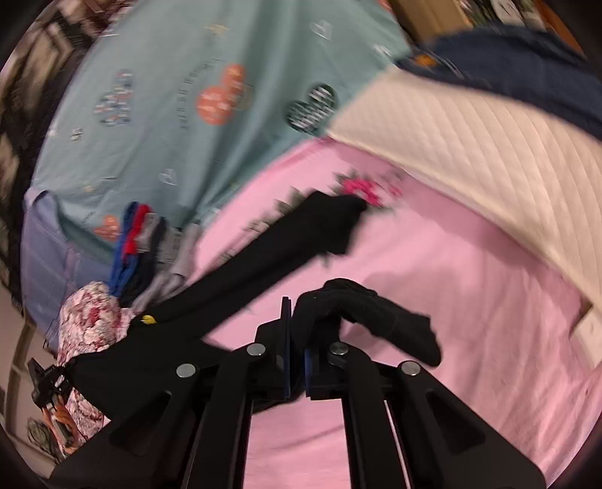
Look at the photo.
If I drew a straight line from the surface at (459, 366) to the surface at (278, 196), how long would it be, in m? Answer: 0.426 metres
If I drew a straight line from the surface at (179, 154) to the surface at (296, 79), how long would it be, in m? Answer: 0.372 metres
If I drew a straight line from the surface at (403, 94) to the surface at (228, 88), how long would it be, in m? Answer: 0.403 metres
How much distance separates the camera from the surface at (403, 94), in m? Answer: 0.285 metres
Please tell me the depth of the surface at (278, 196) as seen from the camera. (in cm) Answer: 47.1 centimetres
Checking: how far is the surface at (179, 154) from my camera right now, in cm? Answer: 54.2 centimetres
